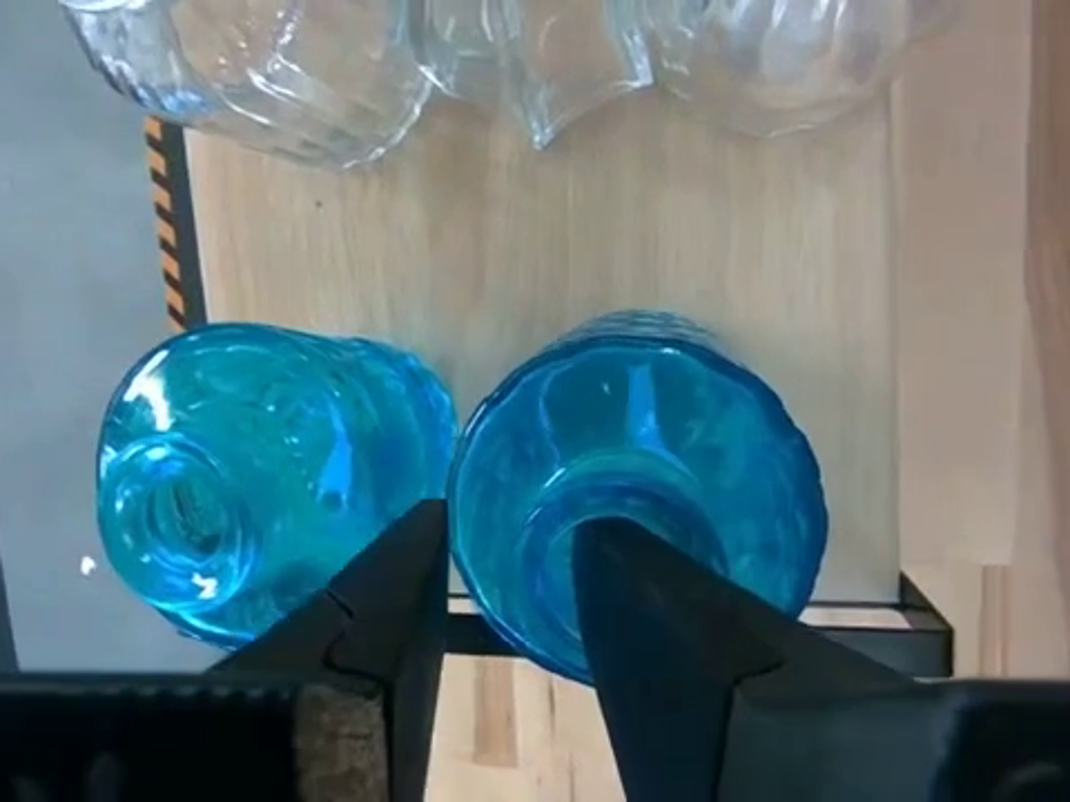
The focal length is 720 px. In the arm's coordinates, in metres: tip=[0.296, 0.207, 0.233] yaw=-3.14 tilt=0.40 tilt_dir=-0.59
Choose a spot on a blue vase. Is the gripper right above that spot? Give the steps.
Blue vase: at (631, 426)
Where the gripper would land: (521, 533)
Error right in the image: about 0.016 m
Error up in the image: about 0.016 m
Image right, in the arm's axes = (cos(yaw), sin(yaw)) = (cos(-3.14), sin(-3.14)) = (-1.000, -0.002)
Image up, in the arm's axes = (-sin(yaw), cos(yaw)) = (0.002, -1.000)
Move = error right * image right + error up * image up = 0.016 * (-1.000, -0.002) + 0.016 * (0.002, -1.000) = (-0.016, -0.016) m
Target = tip + move = (0.296, 0.207) + (-0.016, -0.016) = (0.280, 0.191) m
Distance to move = sqrt((-0.016)^2 + (-0.016)^2) = 0.023 m
Lined up (within 0.02 m)? 0.023 >= 0.02, so no
